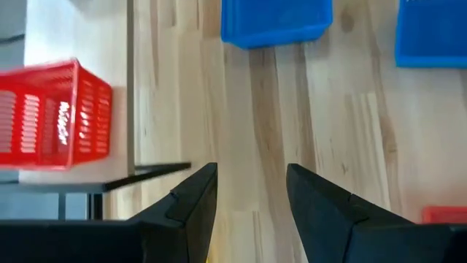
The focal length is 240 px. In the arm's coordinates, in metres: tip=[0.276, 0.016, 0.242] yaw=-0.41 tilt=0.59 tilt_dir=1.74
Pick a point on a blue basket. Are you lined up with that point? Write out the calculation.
Blue basket: pixel (263, 23)
Where the gripper would land: (303, 167)
Error right in the image ≈ -0.051 m
Error up in the image ≈ 0.238 m
Image right, in the arm's axes = (cos(yaw), sin(yaw)) = (cos(-0.41), sin(-0.41)) = (0.917, -0.399)
Image up, in the arm's axes = (-sin(yaw), cos(yaw)) = (0.399, 0.917)
Move = error right × image right + error up × image up = -0.051 × (0.917, -0.399) + 0.238 × (0.399, 0.917) = (0.048, 0.239) m
Target = tip + move = (0.276, 0.016) + (0.048, 0.239) = (0.324, 0.255) m
Distance to move = √(0.048² + 0.239²) = 0.244 m
Lined up (within 0.02 m)? 0.244 ≥ 0.02, so no
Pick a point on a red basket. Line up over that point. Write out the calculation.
Red basket: pixel (55, 98)
Where the gripper would land: (303, 167)
Error right in the image ≈ -0.311 m
Error up in the image ≈ 0.097 m
Image right, in the arm's axes = (cos(yaw), sin(yaw)) = (cos(-0.41), sin(-0.41)) = (0.917, -0.399)
Image up, in the arm's axes = (-sin(yaw), cos(yaw)) = (0.399, 0.917)
Move = error right × image right + error up × image up = -0.311 × (0.917, -0.399) + 0.097 × (0.399, 0.917) = (-0.246, 0.213) m
Target = tip + move = (0.276, 0.016) + (-0.246, 0.213) = (0.030, 0.229) m
Distance to move = √((-0.246)² + 0.213²) = 0.325 m
Lined up already (within 0.02 m)? 0.325 ≥ 0.02, so no
